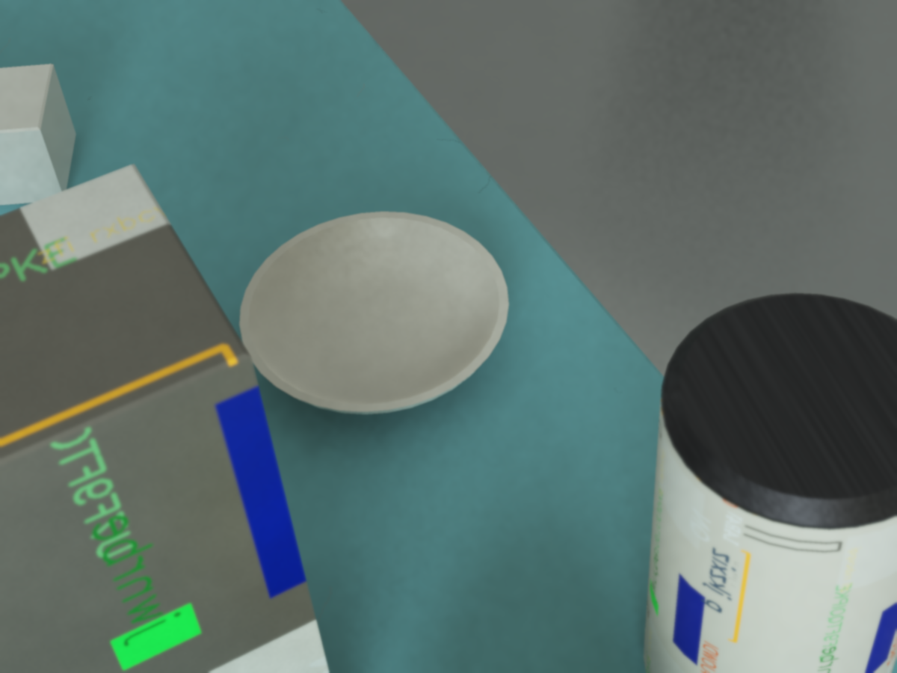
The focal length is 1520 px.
Question: depth of the bowl at column 374, row 312
Answer: Approx. 20.4 inches.

Question: how much deeper in the frame is the spot at column 105, row 61 than the spot at column 247, row 428
Answer: Approx. 12.7 inches.

Question: If you stretched a string from the bowl at column 374, row 312 straight to the spot at column 247, row 428, how long would it be?
Answer: Approx. 8.5 inches.

Question: Depth to the spot at column 312, row 31, please.
Answer: Approx. 24.7 inches.

